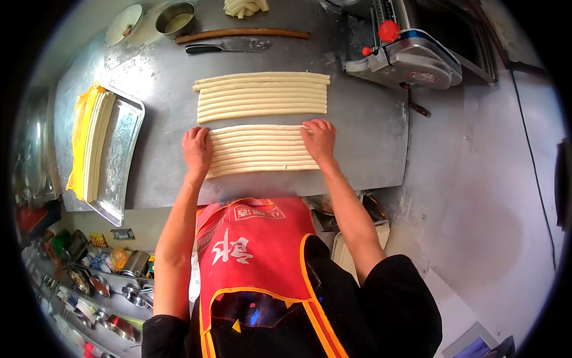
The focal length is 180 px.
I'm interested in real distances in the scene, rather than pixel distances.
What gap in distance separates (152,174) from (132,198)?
0.17 meters

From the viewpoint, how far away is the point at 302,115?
21.65 inches

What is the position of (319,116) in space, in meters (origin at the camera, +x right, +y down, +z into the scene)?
(0.089, -0.224, 0.560)

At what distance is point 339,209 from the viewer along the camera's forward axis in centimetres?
46.9

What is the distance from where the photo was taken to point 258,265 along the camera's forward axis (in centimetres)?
25.4

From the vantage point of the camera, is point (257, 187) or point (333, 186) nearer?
point (333, 186)

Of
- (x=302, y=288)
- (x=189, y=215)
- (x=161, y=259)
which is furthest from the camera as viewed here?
(x=189, y=215)

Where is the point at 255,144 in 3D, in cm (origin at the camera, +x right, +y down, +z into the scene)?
(-11.2, -12.5, 54.2)

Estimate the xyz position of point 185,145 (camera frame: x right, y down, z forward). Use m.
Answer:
(-0.294, -0.109, 0.438)

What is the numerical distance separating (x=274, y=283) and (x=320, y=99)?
0.53m

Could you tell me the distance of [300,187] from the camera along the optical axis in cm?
63.9

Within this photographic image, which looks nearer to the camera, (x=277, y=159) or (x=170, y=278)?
(x=170, y=278)

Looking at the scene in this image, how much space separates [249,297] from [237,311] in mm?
29

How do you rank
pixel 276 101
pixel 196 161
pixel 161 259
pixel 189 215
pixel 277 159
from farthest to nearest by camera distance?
pixel 277 159 > pixel 276 101 > pixel 196 161 > pixel 189 215 > pixel 161 259

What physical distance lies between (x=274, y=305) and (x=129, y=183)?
2.108ft

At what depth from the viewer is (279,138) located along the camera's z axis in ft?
1.81

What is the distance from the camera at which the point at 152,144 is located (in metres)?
0.45

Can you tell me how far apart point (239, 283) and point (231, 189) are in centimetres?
42.4

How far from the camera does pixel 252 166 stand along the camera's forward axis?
1.848ft

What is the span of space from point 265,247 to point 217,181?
1.082 ft

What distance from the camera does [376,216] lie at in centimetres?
91.0

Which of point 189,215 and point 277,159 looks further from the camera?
point 277,159

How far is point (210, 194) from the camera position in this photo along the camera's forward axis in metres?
0.56
